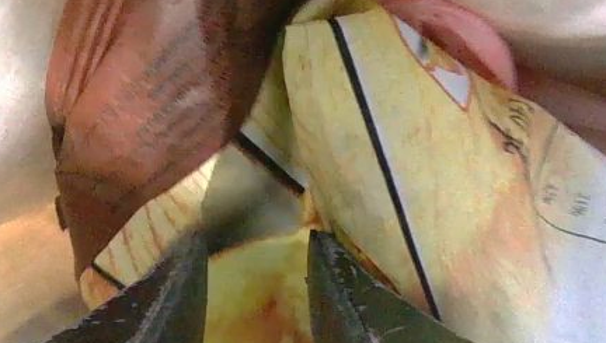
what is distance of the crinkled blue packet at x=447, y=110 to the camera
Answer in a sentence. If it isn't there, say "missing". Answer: missing
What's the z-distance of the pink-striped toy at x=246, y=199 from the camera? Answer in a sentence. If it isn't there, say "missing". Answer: missing
